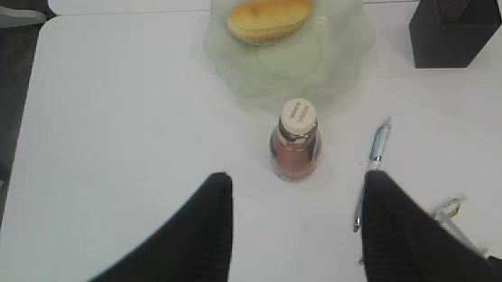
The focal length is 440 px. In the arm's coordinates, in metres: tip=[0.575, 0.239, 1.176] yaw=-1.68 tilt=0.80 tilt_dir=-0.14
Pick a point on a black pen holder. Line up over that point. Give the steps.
Black pen holder: pixel (440, 33)
Going straight down, the gripper lands at: (280, 269)
Gap right in the image ≈ 0.182 m
Gap up in the image ≈ 0.255 m
Image right, in the arm's axes = (cos(yaw), sin(yaw)) = (cos(-1.68), sin(-1.68)) = (-0.109, -0.994)
Image up, in the arm's axes = (-sin(yaw), cos(yaw)) = (0.994, -0.109)
Move = gap right × image right + gap up × image up = 0.182 × (-0.109, -0.994) + 0.255 × (0.994, -0.109) = (0.234, -0.209) m
Goal = tip + move = (0.575, 0.239) + (0.234, -0.209) = (0.809, 0.030) m
Distance to move = √(0.234² + (-0.209)²) = 0.314 m
Lined up before the move (within 0.02 m)? 0.314 ≥ 0.02, so no
